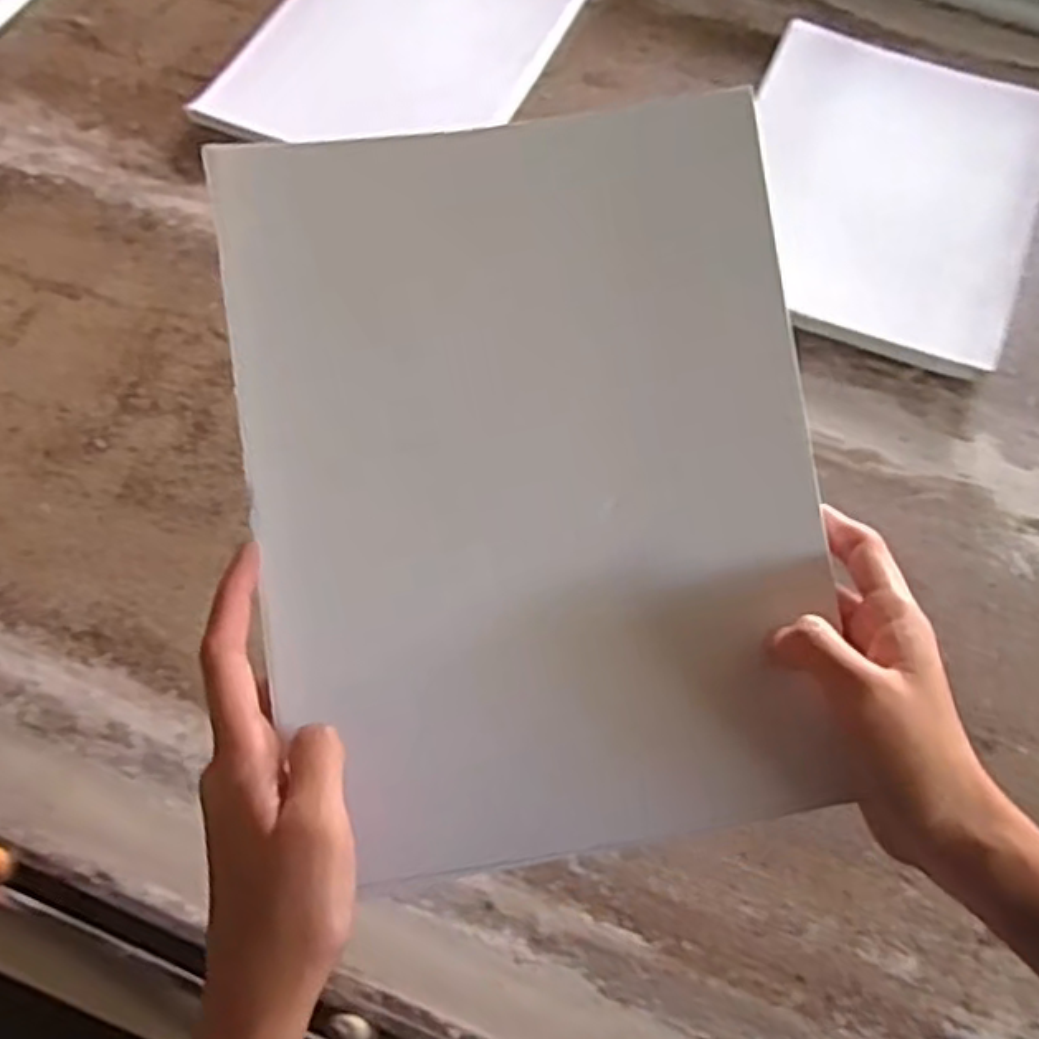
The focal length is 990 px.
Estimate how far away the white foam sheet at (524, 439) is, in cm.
35.9
